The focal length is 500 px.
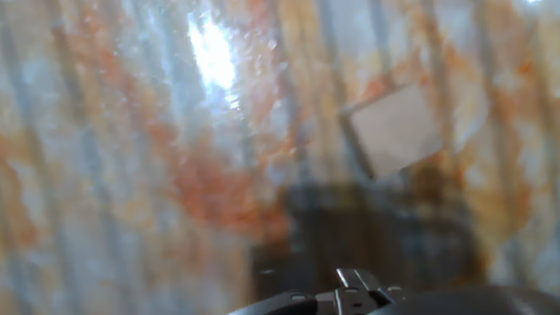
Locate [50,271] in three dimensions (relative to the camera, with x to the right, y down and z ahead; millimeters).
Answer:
(-207, 103, 447)

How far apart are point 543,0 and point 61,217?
474 mm

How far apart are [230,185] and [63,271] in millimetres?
169

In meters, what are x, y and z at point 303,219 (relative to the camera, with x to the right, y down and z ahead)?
(0.021, 0.057, 0.460)

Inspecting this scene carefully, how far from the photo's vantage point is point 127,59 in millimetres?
436

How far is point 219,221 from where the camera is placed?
1.490 ft

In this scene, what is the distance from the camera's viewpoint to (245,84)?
0.445 metres

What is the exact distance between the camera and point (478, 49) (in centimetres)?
45.7

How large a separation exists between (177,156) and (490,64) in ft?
0.969

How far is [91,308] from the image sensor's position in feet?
1.484

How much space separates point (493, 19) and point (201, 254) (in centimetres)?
33.8

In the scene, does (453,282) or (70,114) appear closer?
(70,114)

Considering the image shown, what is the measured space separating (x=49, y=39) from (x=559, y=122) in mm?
464

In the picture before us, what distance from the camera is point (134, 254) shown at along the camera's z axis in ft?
1.480

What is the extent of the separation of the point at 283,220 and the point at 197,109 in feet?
0.417

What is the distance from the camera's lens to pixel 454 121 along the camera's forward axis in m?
0.462

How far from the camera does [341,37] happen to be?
447 mm

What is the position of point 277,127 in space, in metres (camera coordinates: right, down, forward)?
(-0.002, -0.027, 0.450)

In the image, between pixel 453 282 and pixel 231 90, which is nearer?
pixel 231 90

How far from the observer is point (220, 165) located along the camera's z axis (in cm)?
45.0
